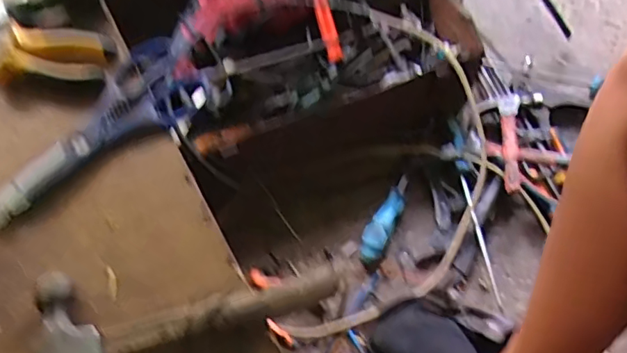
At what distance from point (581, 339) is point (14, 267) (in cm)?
46.1

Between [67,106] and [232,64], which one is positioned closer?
[67,106]

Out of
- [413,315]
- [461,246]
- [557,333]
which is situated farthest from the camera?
[461,246]

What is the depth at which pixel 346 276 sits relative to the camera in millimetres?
731

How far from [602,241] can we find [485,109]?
1.447ft

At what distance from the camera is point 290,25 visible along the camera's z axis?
77.9 centimetres

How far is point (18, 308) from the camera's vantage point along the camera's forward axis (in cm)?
38.1

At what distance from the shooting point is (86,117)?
17.84 inches

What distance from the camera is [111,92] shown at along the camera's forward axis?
1.510ft

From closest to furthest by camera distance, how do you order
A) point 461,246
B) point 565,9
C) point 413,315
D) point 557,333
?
point 557,333
point 413,315
point 461,246
point 565,9

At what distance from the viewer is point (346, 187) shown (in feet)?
2.554

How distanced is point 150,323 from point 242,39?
1.678ft

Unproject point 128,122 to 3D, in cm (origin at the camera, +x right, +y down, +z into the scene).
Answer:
(-15.2, -4.4, 45.2)

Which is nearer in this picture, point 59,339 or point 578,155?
point 59,339

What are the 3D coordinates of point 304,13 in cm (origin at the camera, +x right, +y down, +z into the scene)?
(-1.3, -22.9, 77.3)

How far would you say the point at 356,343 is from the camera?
0.692 meters

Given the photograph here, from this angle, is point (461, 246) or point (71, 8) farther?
point (461, 246)

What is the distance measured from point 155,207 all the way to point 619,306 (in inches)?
15.03

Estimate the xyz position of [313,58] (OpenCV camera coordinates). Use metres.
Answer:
(0.000, -0.164, 0.759)

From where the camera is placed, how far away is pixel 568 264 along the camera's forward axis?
1.501 ft

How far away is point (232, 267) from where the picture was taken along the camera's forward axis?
1.312 feet

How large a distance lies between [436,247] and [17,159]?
1.714 feet

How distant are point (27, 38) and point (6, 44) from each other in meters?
0.018
